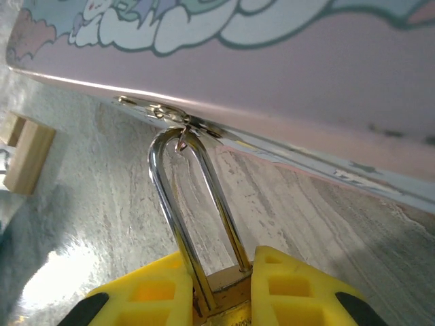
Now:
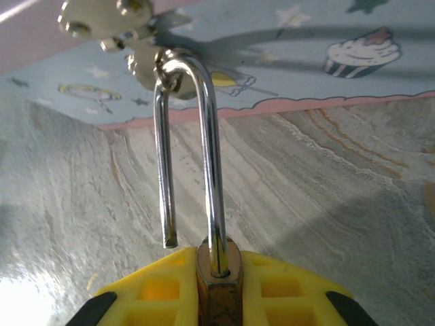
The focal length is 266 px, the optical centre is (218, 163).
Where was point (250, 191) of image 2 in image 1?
[320, 247]
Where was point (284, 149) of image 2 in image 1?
[364, 211]
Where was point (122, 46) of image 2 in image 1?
moved
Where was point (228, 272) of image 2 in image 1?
moved
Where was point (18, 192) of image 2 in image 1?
[80, 191]
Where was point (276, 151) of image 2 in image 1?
[354, 212]
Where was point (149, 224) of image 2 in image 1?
[207, 255]
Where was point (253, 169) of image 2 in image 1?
[325, 225]
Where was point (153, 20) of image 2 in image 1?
moved
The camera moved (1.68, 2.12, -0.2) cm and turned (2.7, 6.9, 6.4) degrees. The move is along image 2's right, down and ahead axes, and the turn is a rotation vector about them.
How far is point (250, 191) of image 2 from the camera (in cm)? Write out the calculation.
Match in image 1: (320, 247)
Lens distortion: small
Without the rotation = (320, 247) rotated by (-2.7, -6.9, -6.4) degrees = (295, 247)
Parallax in y = 247 - 191 = 56 px
Pixels from centre = 247 - 163 = 84 px
Depth = (focal length × move down - pixels from centre × move ahead) / parallax = (266 × 2.12 - 84 × (-0.2)) / 56 = (563.92 - (-16.8)) / 56 = 580.72 / 56 = 10.4 cm
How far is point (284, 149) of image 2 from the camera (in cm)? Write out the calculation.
Match in image 1: (364, 211)
Lens distortion: small
Without the rotation = (364, 211) rotated by (-2.7, -6.9, -6.4) degrees = (331, 207)
Parallax in y = 207 - 149 = 58 px
Pixels from centre = 207 - 163 = 44 px
Depth = (focal length × move down - pixels from centre × move ahead) / parallax = (266 × 2.12 - 44 × (-0.2)) / 58 = (563.92 - (-8.8)) / 58 = 572.72 / 58 = 9.9 cm
